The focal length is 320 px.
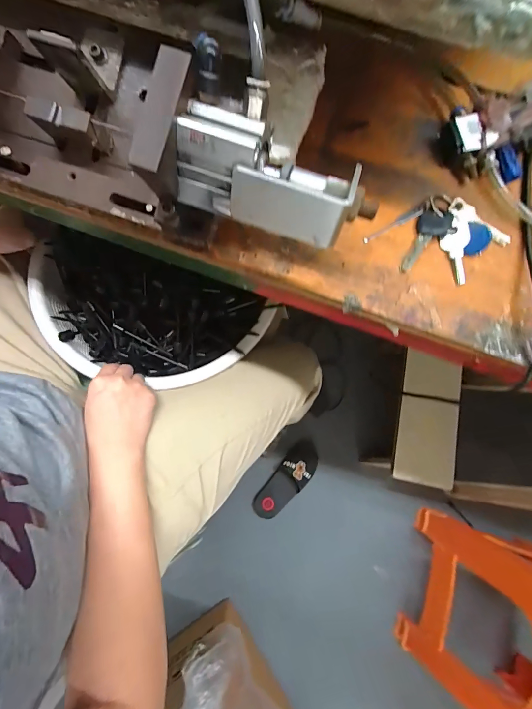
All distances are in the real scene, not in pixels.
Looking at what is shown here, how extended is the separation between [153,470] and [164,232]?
0.241m

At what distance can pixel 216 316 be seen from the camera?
0.472 meters

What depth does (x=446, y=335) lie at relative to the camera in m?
0.278

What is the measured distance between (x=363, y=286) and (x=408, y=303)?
42mm

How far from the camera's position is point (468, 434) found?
1065 millimetres

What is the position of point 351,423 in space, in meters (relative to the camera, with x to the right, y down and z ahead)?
(0.255, 0.204, 0.958)

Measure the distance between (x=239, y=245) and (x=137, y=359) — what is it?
262mm

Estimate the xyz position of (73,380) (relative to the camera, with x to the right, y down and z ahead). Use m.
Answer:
(-0.256, 0.034, 0.429)

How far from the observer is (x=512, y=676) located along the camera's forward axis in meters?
0.820

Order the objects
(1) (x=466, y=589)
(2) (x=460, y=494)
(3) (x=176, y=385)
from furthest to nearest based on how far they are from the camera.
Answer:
(1) (x=466, y=589), (2) (x=460, y=494), (3) (x=176, y=385)

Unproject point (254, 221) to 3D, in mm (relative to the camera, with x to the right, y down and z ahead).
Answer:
(-8, -94, 228)

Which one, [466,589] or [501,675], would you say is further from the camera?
[466,589]

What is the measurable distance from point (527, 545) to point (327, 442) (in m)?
0.541

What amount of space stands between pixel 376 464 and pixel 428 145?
2.732 ft

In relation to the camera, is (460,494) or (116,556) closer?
(116,556)

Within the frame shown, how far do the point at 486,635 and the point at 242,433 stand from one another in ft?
4.006

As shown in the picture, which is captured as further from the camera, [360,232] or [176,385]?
[176,385]

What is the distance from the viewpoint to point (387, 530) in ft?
3.076

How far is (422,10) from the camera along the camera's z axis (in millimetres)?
184

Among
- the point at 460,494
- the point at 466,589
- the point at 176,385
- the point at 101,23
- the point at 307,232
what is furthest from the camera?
the point at 466,589

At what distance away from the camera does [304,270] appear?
285 mm

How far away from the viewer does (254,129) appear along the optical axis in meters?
0.202

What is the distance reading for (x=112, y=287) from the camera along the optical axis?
44.5cm
